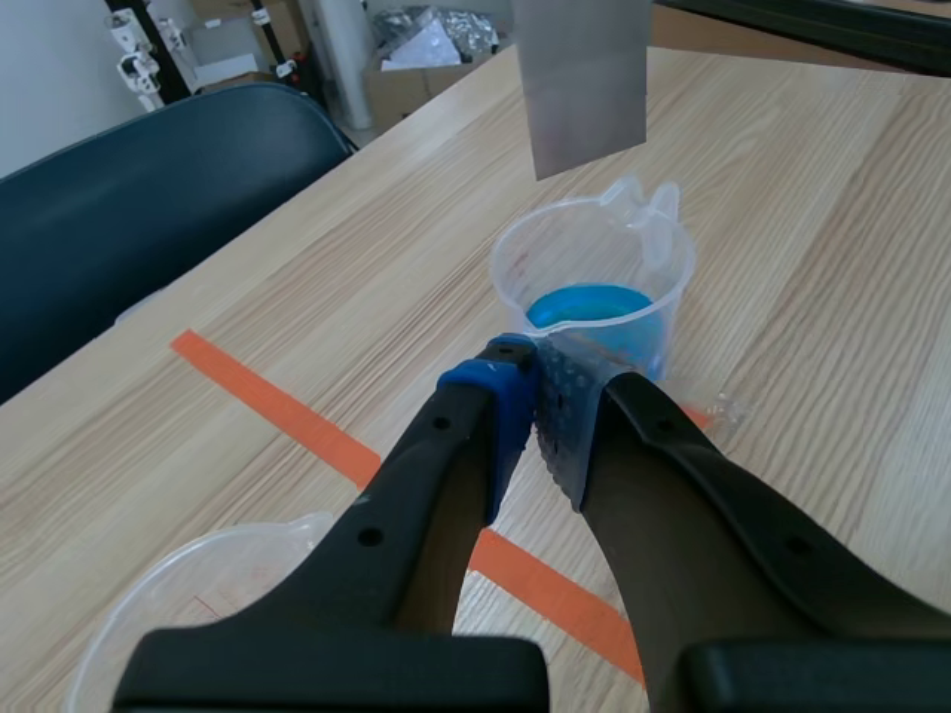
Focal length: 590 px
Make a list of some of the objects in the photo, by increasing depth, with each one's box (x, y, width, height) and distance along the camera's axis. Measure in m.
1. clear plastic bowl: [65, 512, 269, 201], 0.205 m
2. orange tape strip: [171, 331, 472, 352], 0.249 m
3. orange tape strip: [681, 406, 29, 25], 0.303 m
4. clear plastic measuring cup: [490, 175, 205, 204], 0.323 m
5. dark blue chair: [0, 83, 352, 320], 0.512 m
6. clear plastic bag: [373, 6, 126, 58], 2.022 m
7. cardboard box: [363, 59, 118, 73], 2.064 m

